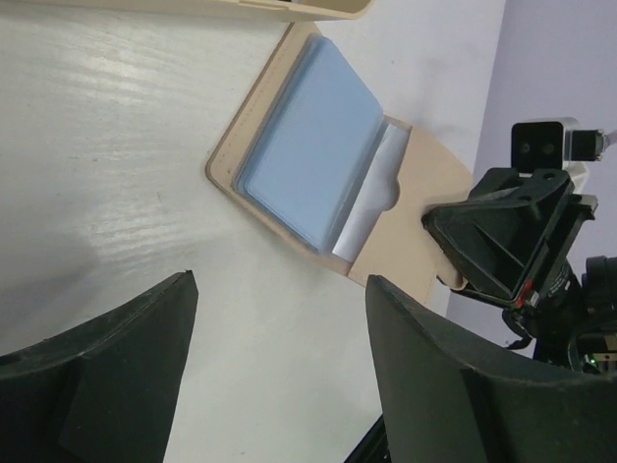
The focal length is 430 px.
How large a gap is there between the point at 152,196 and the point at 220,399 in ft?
0.406

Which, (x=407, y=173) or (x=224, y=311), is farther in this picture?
(x=407, y=173)

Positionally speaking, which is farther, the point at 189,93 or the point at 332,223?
the point at 332,223

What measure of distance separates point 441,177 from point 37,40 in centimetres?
22.1

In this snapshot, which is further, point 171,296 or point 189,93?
point 189,93

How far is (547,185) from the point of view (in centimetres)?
29.0

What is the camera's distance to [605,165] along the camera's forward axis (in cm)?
62.3

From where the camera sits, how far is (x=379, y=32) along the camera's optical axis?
0.985ft

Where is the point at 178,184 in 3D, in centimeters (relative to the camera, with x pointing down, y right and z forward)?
(-1.9, -5.3, 17.2)

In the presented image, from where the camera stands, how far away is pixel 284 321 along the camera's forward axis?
0.270 meters

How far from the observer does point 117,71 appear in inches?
5.52

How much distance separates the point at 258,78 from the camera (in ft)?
0.661

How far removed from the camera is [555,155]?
32.7cm

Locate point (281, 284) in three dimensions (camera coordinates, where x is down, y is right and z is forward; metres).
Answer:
(0.032, -0.017, 0.257)

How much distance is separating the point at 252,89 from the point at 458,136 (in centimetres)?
42.3

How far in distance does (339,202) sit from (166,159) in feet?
0.359

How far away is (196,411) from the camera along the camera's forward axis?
21.2cm

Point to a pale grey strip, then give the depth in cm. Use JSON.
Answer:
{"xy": [369, 196], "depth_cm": 25.0}
